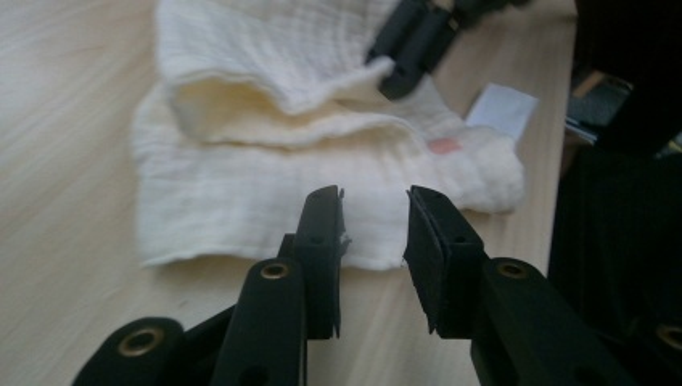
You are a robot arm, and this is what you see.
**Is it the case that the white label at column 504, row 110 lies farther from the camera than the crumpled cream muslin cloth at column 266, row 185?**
yep

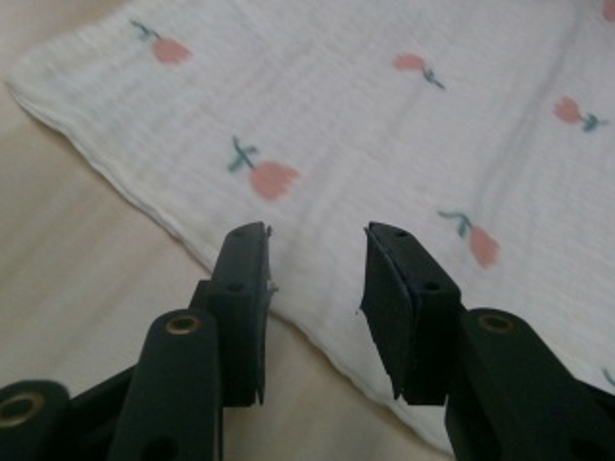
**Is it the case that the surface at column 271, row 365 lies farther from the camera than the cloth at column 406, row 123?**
nope

